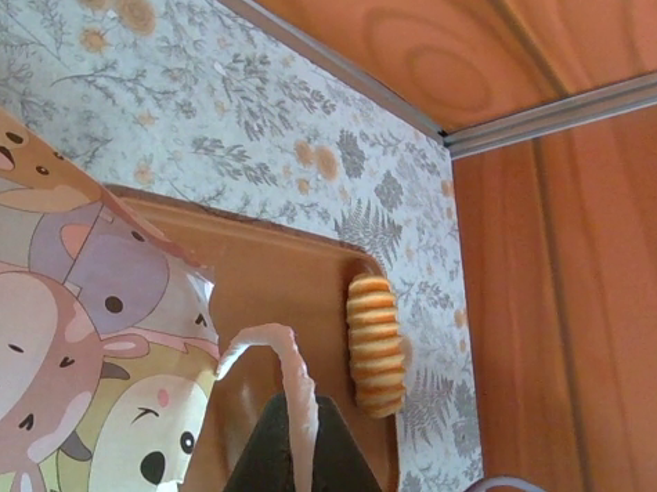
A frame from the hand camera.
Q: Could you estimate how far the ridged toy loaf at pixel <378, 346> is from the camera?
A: I'd estimate 55.8 centimetres.
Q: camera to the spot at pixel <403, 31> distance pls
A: The camera is 66.4 centimetres from the spot at pixel <403, 31>.
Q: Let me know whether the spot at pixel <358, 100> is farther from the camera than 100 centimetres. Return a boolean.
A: False
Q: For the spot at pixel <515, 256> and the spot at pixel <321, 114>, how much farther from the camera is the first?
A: The gap is 25.6 centimetres.
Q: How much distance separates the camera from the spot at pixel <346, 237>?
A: Somewhere near 61.5 centimetres.
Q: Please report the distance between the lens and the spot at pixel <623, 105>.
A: It's about 80.9 centimetres away.
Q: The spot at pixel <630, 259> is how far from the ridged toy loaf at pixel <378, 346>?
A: That's roughly 44.0 centimetres.
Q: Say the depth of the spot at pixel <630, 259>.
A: 78.2 centimetres from the camera.
